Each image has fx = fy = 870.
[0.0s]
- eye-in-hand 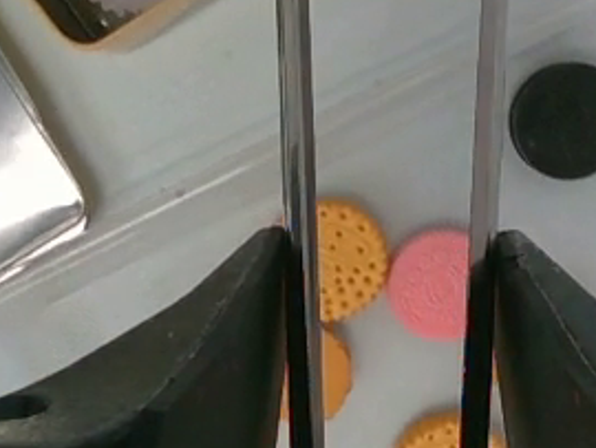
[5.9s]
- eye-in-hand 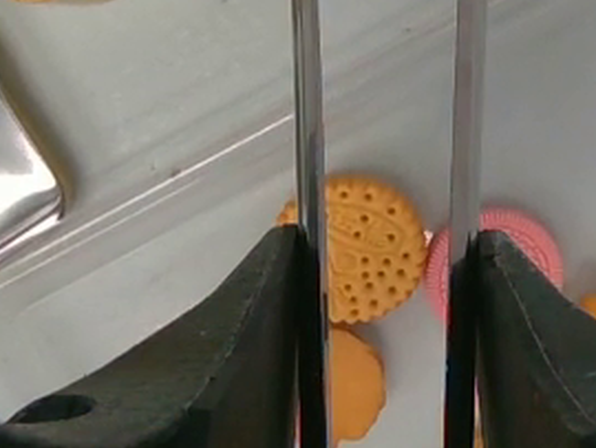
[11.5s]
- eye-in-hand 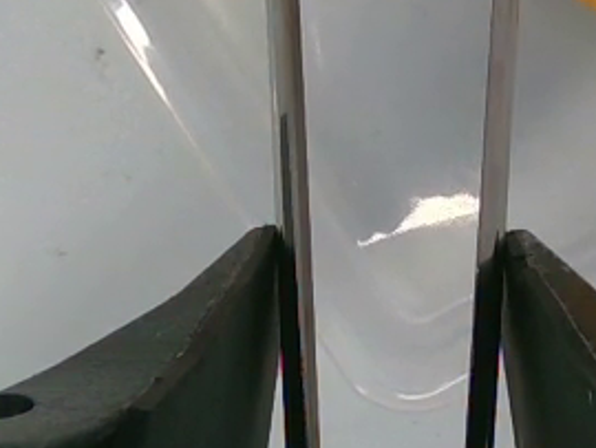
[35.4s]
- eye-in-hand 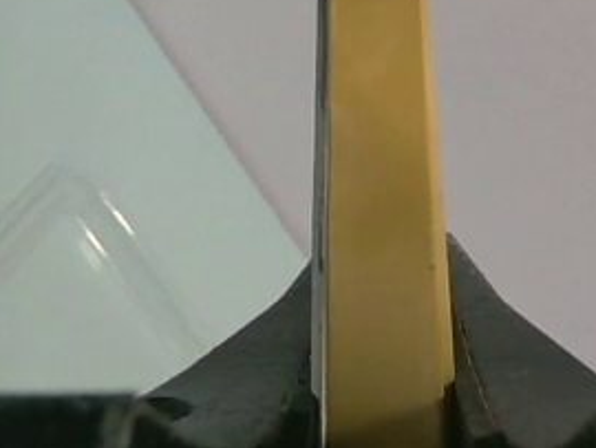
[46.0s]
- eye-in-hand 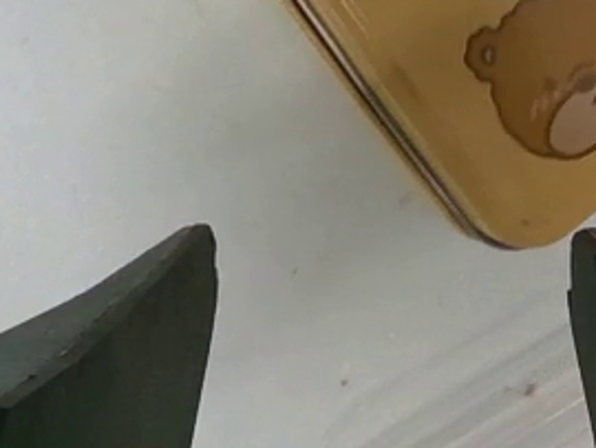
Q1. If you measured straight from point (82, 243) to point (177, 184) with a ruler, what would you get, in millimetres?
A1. 29

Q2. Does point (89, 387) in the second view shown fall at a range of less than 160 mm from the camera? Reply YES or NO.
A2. YES.

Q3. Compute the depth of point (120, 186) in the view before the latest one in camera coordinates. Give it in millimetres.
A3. 561

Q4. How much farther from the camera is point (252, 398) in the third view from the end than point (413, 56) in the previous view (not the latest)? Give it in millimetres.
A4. 30

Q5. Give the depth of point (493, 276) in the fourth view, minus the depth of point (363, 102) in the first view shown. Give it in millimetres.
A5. 392

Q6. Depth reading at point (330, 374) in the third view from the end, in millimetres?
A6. 282

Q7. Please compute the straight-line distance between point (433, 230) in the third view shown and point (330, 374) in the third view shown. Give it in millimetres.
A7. 59

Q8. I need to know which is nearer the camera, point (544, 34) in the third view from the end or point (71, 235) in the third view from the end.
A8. point (544, 34) in the third view from the end

